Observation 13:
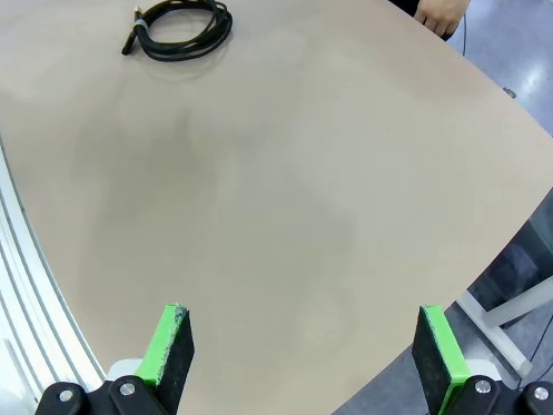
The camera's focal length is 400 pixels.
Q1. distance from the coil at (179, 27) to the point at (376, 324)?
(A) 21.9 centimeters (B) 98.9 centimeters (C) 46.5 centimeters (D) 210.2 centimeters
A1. (C) 46.5 centimeters

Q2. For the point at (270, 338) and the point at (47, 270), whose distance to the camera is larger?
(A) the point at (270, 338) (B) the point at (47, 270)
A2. (B) the point at (47, 270)

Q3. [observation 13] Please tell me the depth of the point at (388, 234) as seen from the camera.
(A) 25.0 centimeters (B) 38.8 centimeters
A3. (B) 38.8 centimeters

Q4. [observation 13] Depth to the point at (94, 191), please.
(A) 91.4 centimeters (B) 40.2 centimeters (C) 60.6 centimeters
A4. (B) 40.2 centimeters

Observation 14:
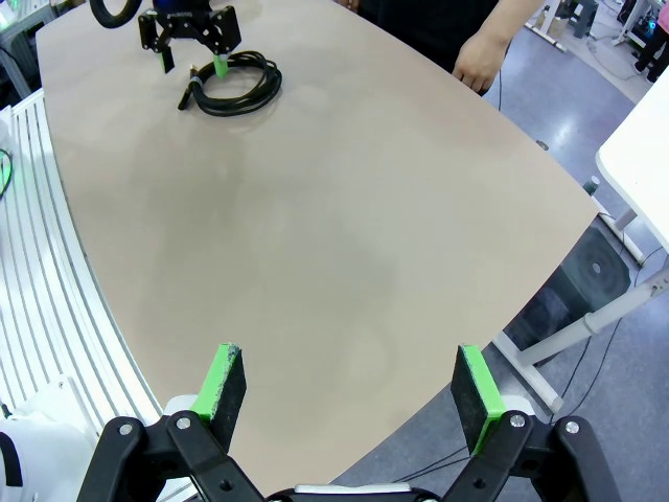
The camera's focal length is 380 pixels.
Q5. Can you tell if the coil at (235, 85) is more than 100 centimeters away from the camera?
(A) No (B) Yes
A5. (A) No

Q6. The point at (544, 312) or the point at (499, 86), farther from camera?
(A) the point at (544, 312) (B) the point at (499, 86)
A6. (B) the point at (499, 86)

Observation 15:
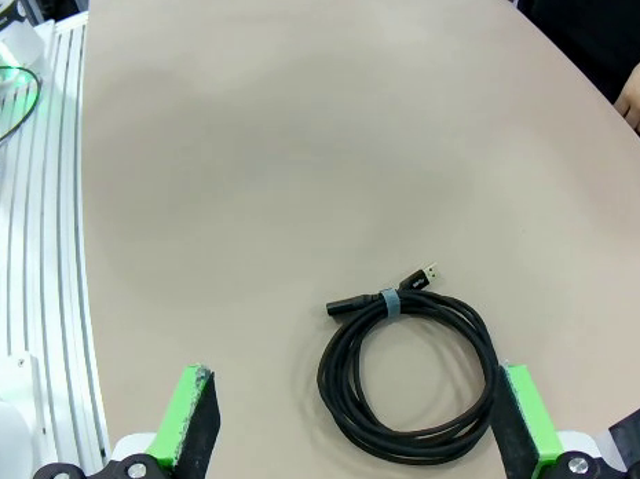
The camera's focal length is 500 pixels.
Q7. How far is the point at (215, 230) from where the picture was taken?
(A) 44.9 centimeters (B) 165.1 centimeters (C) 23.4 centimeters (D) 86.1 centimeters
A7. (A) 44.9 centimeters

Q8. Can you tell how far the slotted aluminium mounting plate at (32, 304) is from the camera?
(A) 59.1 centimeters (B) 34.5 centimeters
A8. (A) 59.1 centimeters

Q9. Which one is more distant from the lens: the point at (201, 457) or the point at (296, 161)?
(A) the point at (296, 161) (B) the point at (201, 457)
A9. (A) the point at (296, 161)

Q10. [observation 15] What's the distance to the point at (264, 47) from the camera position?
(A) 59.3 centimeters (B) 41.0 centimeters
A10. (A) 59.3 centimeters

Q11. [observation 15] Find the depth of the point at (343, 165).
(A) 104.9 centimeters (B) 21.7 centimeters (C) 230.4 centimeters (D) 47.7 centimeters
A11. (D) 47.7 centimeters

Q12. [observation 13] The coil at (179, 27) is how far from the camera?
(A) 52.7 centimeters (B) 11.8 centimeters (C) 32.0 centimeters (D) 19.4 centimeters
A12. (A) 52.7 centimeters

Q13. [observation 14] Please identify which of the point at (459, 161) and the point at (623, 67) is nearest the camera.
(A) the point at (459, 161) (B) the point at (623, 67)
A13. (A) the point at (459, 161)

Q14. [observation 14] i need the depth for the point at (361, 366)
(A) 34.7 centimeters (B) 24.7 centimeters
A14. (A) 34.7 centimeters

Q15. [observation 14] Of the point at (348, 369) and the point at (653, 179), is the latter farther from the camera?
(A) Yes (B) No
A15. (A) Yes

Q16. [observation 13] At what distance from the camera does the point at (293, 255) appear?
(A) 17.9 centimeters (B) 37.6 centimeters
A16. (B) 37.6 centimeters

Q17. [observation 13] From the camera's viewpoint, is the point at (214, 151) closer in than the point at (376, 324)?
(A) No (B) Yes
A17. (A) No

